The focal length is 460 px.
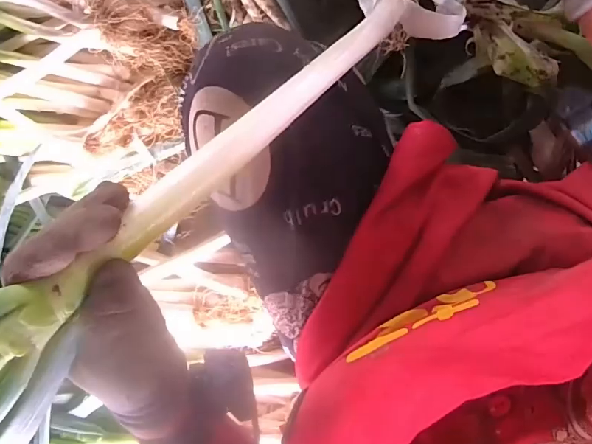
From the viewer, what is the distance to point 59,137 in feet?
2.212

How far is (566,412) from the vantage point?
18.8 centimetres

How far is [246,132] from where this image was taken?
258mm

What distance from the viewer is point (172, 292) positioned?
2.447 ft

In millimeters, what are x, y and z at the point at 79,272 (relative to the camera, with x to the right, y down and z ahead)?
(-103, 28, 200)

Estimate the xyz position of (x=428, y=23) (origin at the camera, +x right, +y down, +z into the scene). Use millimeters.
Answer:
(112, -162, 341)

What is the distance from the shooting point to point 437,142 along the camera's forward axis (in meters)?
0.360

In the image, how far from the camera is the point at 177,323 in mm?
744

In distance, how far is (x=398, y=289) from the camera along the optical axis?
362 millimetres

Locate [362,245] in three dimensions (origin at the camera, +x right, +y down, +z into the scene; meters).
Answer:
(0.049, 0.018, 0.337)

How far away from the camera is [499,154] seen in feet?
1.644

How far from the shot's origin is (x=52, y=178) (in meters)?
0.728
